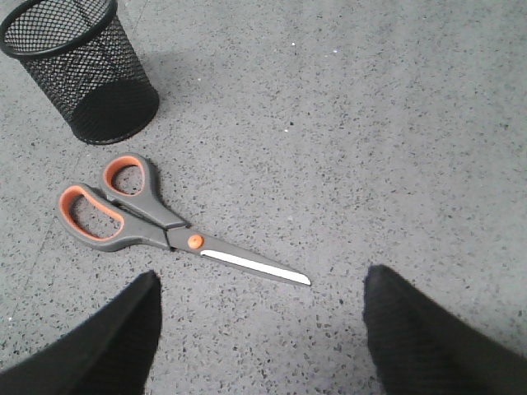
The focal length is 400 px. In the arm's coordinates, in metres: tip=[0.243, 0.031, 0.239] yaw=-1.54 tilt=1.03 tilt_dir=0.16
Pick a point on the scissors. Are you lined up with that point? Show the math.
Scissors: pixel (149, 224)
Where the gripper would land if it went straight down: (319, 388)
Gap right in the image ≈ -0.106 m
Gap up in the image ≈ 0.108 m
Image right, in the arm's axes = (cos(yaw), sin(yaw)) = (cos(-1.54), sin(-1.54)) = (0.031, -1.000)
Image up, in the arm's axes = (-sin(yaw), cos(yaw)) = (1.000, 0.031)
Move = gap right × image right + gap up × image up = -0.106 × (0.031, -1.000) + 0.108 × (1.000, 0.031) = (0.105, 0.109) m
Goal = tip + move = (0.243, 0.031) + (0.105, 0.109) = (0.348, 0.140) m
Length of the move = √(0.105² + 0.109²) = 0.151 m
Lined up (within 0.02 m)? 0.151 ≥ 0.02, so no
